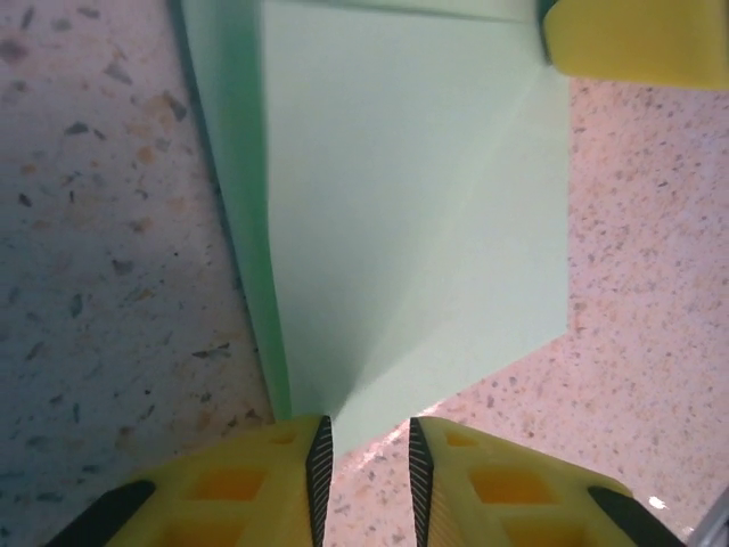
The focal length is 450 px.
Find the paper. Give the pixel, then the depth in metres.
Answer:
(422, 228), 0.102 metres

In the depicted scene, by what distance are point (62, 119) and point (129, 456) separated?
0.058 m

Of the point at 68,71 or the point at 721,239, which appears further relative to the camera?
the point at 721,239

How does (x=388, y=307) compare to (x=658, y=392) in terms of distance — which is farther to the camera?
(x=658, y=392)

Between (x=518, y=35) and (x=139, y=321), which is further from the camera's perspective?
(x=518, y=35)

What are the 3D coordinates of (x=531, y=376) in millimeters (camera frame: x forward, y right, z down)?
(138, 52, 32)

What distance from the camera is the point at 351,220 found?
3.62 inches

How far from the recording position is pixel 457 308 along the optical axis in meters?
0.114

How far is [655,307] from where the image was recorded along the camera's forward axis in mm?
169

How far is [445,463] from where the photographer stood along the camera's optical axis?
0.222 feet

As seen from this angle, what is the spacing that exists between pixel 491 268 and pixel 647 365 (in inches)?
4.19

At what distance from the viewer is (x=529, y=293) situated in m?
0.128

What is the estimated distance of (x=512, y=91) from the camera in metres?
0.106

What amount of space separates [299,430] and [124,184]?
0.051 meters

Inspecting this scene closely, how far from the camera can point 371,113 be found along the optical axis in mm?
89

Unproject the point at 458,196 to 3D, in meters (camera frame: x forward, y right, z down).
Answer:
(0.106, 0.022, -0.018)

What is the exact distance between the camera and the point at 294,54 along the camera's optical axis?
78mm
